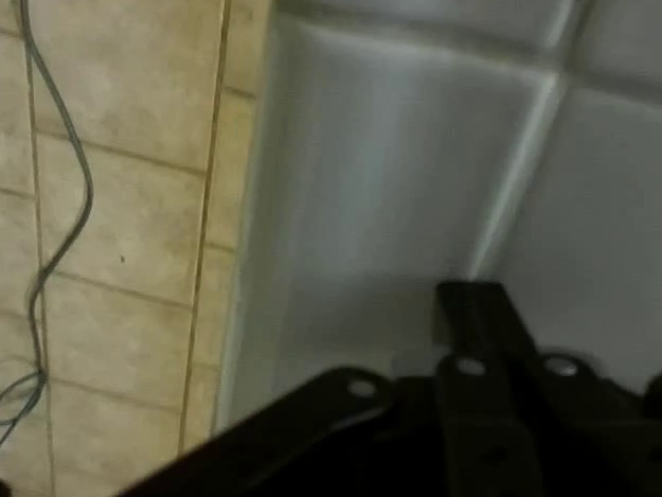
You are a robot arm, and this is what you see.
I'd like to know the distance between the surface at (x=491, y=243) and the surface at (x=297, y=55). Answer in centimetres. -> Around 5.5 centimeters.
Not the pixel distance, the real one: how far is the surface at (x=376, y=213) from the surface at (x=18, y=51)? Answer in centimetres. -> Around 122.9 centimeters.
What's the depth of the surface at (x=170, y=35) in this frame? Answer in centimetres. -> Around 117.3 centimeters.
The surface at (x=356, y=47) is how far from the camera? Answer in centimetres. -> Around 13.7 centimeters.
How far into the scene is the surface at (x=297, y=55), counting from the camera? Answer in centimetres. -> Around 14.1 centimeters.
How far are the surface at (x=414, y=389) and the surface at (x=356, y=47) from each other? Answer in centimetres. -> Around 6.0 centimeters.
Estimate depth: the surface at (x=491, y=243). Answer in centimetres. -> Around 16.0 centimeters.
